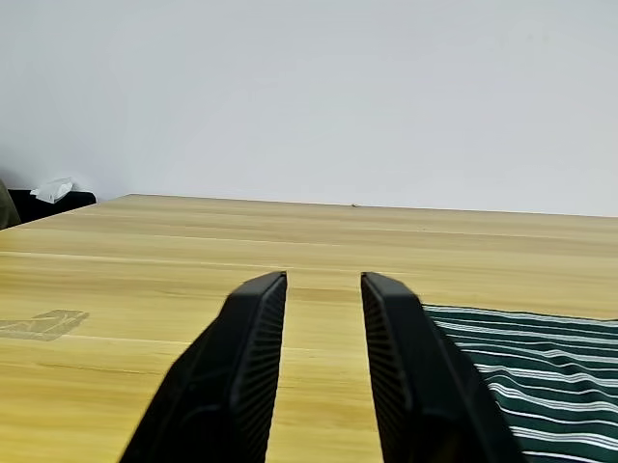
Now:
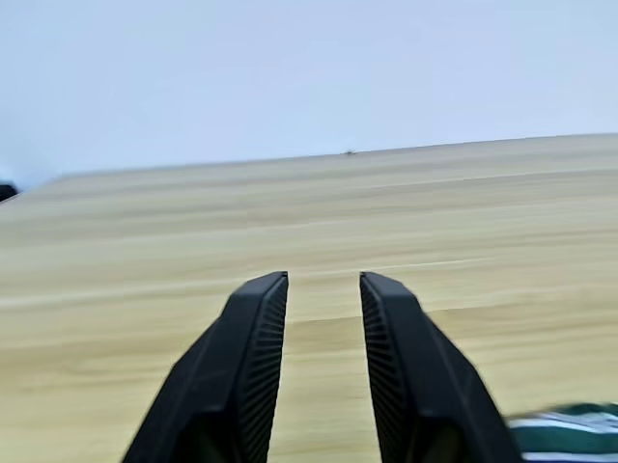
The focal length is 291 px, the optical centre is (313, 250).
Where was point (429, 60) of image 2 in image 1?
[417, 133]
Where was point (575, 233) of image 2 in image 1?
[497, 258]
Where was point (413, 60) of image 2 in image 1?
[406, 132]
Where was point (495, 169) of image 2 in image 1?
[463, 216]
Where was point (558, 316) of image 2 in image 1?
[456, 293]
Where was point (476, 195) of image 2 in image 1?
[439, 230]
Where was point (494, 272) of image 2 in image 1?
[428, 269]
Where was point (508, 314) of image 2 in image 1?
[425, 288]
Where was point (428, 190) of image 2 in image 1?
[406, 223]
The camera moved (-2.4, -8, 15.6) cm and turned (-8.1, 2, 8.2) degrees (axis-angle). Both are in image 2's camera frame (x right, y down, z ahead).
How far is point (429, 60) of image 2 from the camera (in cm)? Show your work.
Same point in image 1: (417, 133)
Lens distortion: small
Corrected for the turn = (417, 133) rotated by (8.1, -2, -8.2) degrees = (391, 70)
Parallax in x = 391 − 429 = -38 px
Pixels from centre = 391 − 313 = 78 px
Depth = (focal length × move right − pixels from centre × move ahead) ÷ parallax = (291 × (-2.4) − 78 × 15.6) ÷ (-38) = (-698.4 − 1216.8) ÷ (-38) = -1915.2 ÷ (-38) = 50.4 cm
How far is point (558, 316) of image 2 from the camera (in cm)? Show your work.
Same point in image 1: (456, 293)
Lens distortion: small
Corrected for the turn = (456, 293) rotated by (8.1, -2, -8.2) degrees = (444, 232)
Parallax in x = 444 − 558 = -114 px
Pixels from centre = 444 − 313 = 131 px
Depth = (focal length × move right − pixels from centre × move ahead) ÷ parallax = (291 × (-2.4) − 131 × 15.6) ÷ (-114) = (-698.4 − 2043.6) ÷ (-114) = -2742 ÷ (-114) = 24.1 cm
